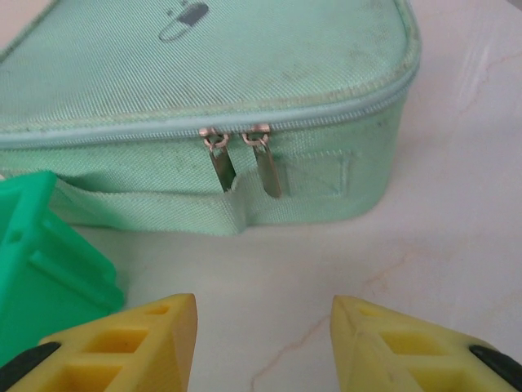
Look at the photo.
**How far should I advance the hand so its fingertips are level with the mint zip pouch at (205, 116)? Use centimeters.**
Roughly 6.3 cm ahead of the tips.

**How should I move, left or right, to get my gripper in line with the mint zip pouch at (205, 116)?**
The mint zip pouch at (205, 116)? left.

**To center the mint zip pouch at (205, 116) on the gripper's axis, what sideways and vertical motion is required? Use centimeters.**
You'd move 2.4 cm to the left and 4.2 cm up.

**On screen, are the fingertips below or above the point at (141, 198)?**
In the picture, the fingertips are below the point at (141, 198).

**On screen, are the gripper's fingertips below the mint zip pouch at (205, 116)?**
Yes.

